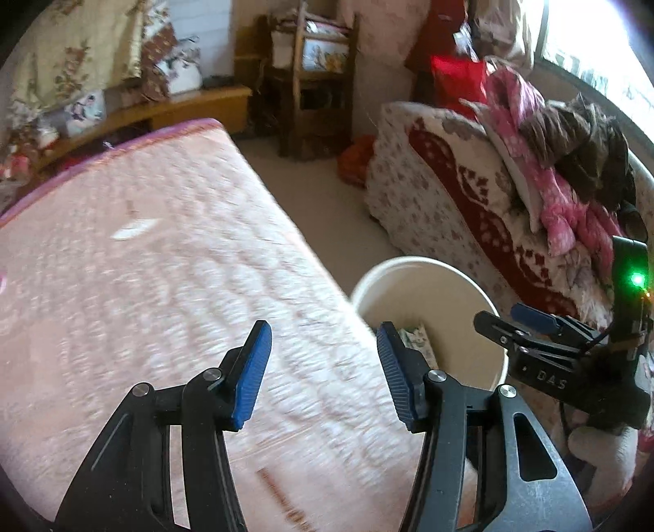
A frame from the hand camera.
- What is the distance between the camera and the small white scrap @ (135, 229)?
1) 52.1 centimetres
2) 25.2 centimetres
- 2)
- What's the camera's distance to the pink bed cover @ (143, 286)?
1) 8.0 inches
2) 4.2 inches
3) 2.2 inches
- 1)
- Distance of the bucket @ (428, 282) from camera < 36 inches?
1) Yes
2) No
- 1)
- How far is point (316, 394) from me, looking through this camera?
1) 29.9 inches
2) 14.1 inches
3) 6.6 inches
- 3)
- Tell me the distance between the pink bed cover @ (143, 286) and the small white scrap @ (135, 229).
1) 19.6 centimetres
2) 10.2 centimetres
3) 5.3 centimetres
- 2)
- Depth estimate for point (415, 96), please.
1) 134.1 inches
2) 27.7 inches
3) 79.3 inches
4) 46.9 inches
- 4)
